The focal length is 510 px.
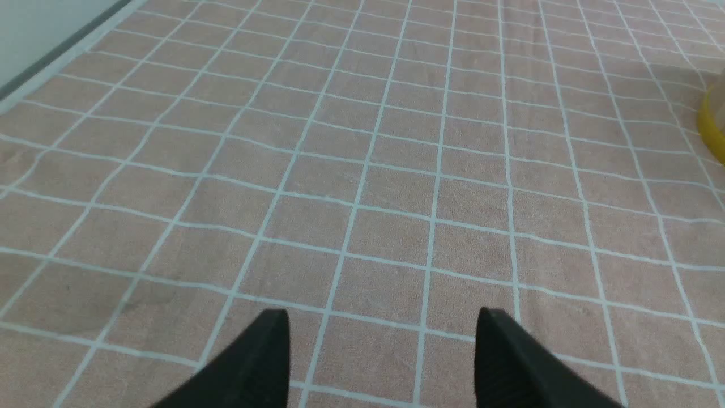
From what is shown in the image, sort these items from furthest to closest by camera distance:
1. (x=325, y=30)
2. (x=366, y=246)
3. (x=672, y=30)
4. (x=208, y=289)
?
1. (x=672, y=30)
2. (x=325, y=30)
3. (x=366, y=246)
4. (x=208, y=289)

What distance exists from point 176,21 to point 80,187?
0.716ft

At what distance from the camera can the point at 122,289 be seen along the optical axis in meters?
0.238

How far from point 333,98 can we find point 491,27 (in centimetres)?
20.9

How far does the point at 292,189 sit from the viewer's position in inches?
11.83

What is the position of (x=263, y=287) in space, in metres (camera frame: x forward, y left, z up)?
(0.247, 0.049, -0.037)

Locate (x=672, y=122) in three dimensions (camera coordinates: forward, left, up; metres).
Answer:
(0.398, -0.237, 0.068)

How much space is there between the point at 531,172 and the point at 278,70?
0.205m

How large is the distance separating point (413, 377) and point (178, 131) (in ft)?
0.711

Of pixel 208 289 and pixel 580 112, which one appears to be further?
pixel 580 112

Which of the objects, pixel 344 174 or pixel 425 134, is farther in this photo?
pixel 425 134

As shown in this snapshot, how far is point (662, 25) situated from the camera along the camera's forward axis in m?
0.542

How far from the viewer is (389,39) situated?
0.456 m

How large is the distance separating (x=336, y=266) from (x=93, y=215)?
0.131m

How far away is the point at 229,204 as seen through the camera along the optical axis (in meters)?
0.286

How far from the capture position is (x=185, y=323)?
22.8 centimetres

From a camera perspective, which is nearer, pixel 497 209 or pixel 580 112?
pixel 497 209

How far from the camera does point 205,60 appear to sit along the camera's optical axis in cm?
39.7

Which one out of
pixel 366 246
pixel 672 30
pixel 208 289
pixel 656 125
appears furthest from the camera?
pixel 672 30

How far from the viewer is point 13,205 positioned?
0.270 m

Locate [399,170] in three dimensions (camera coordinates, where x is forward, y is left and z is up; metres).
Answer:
(0.324, -0.021, 0.026)

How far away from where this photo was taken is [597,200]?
0.320 metres

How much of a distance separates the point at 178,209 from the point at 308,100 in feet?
0.446
